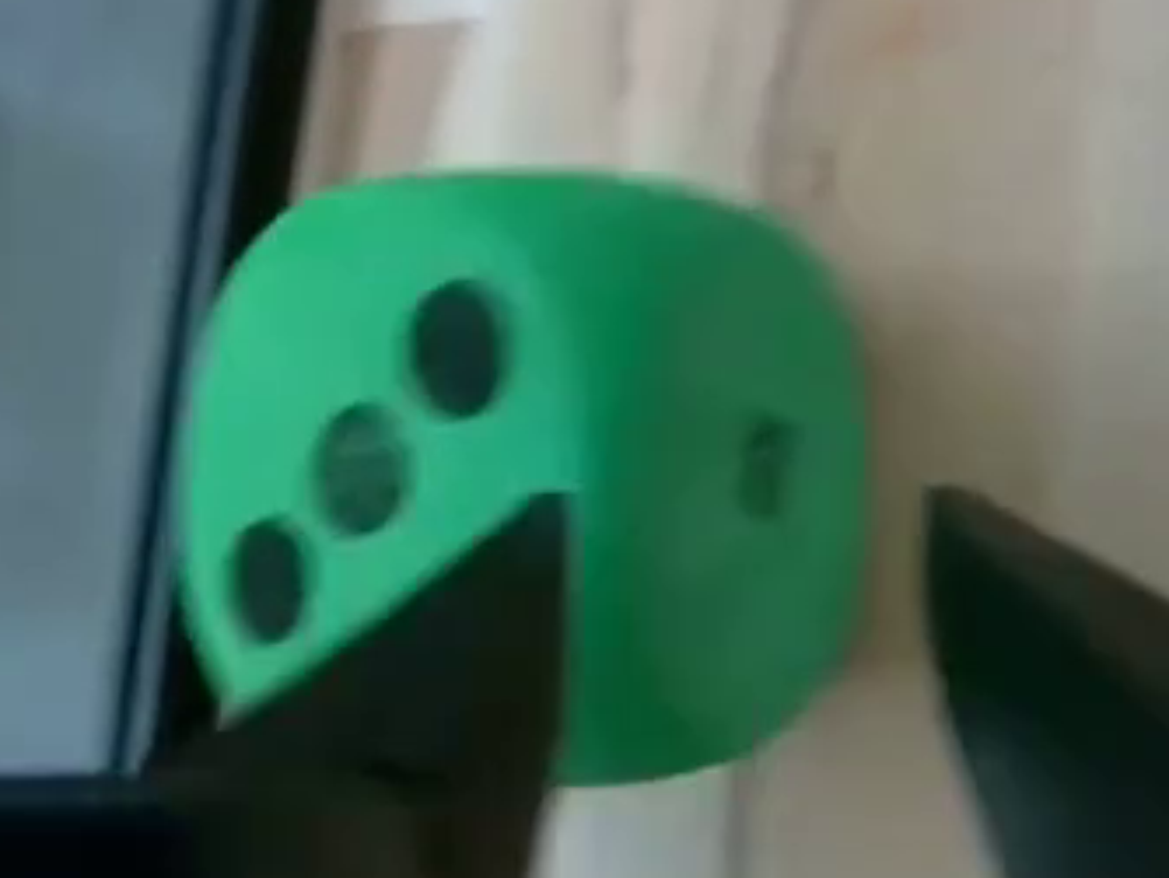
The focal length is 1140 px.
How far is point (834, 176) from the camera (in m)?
0.19
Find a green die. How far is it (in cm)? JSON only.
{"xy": [505, 344], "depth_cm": 11.9}
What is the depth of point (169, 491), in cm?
25.4
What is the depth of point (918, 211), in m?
0.19
